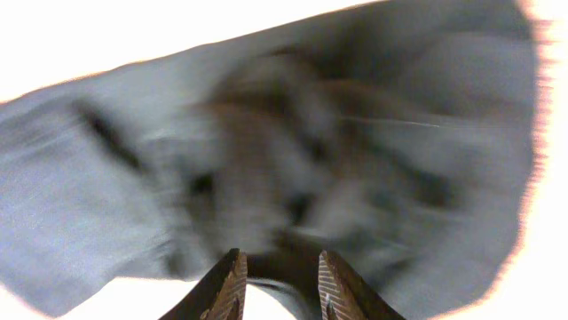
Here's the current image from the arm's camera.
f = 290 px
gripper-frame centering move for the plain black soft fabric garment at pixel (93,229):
left by 139 mm / down by 64 mm
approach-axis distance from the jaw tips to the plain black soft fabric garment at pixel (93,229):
97 mm
